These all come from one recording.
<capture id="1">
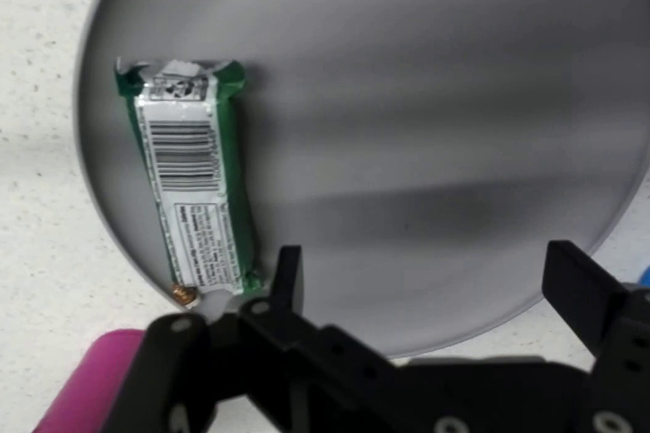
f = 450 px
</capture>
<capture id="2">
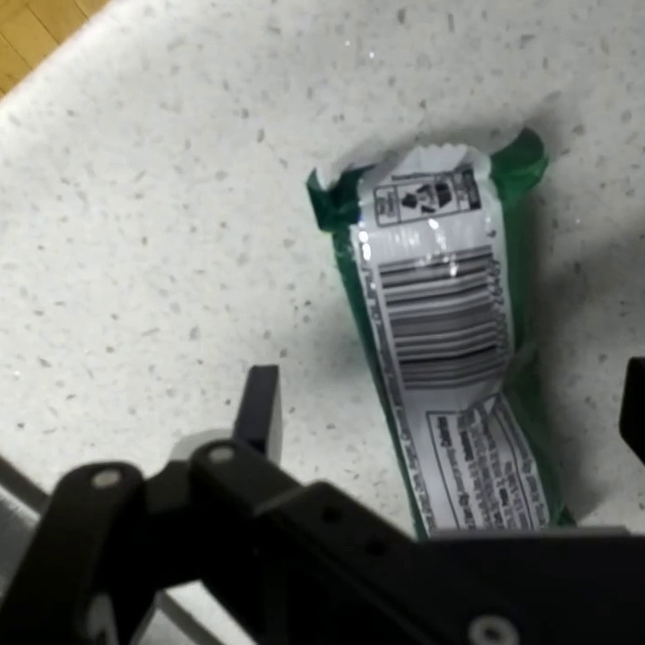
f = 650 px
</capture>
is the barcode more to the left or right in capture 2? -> right
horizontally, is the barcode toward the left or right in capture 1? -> left
